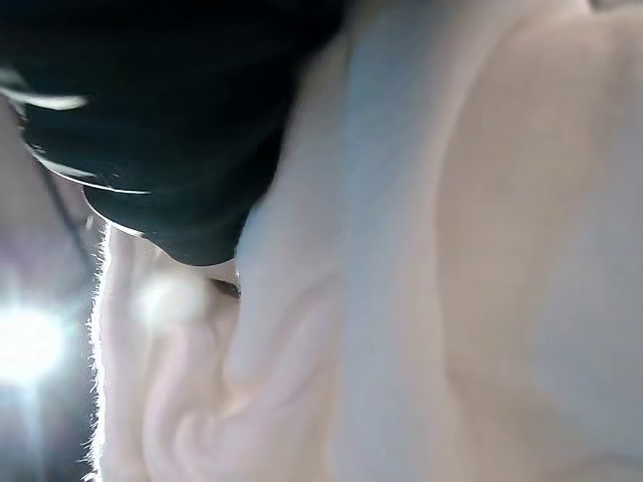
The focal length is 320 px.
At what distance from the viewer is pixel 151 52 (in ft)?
0.176

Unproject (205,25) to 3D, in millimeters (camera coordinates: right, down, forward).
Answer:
(-15, -32, 45)

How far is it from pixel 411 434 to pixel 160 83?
0.290ft

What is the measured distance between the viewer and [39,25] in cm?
3.9

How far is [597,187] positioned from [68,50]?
0.114 metres

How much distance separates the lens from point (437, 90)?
7.3cm

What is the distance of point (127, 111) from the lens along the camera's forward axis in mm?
60

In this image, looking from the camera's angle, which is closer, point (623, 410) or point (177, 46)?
point (177, 46)

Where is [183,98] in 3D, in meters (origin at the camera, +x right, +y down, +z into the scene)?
(-0.024, -0.030, 0.062)

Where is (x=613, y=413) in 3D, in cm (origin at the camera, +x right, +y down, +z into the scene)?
(7.4, 3.9, 7.7)

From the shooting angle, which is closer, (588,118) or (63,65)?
(63,65)

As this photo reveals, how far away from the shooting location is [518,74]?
7.1cm

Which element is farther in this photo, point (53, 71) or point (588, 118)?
point (588, 118)

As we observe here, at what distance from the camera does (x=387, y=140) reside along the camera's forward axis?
6.2 centimetres

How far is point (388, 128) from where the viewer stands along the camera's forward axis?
2.43 inches

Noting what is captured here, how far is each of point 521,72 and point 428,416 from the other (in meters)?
0.081

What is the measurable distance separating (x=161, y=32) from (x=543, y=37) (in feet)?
0.236

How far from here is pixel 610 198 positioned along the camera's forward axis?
7.8 cm

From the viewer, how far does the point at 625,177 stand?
7.2 centimetres

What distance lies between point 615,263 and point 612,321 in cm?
1.5

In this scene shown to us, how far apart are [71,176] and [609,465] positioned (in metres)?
0.154
